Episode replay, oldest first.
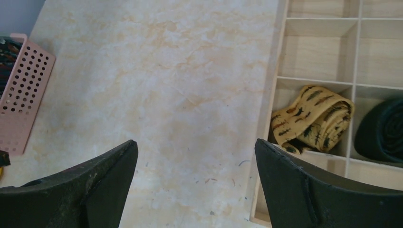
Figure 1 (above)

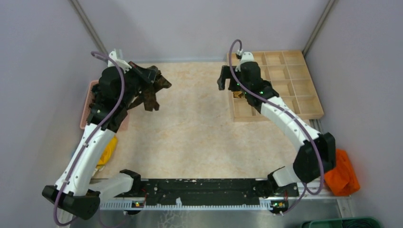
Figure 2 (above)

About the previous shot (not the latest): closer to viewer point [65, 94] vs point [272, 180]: Point [272, 180].
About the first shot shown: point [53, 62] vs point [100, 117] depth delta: 8.0 centimetres.
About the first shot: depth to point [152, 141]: 41.5 centimetres.
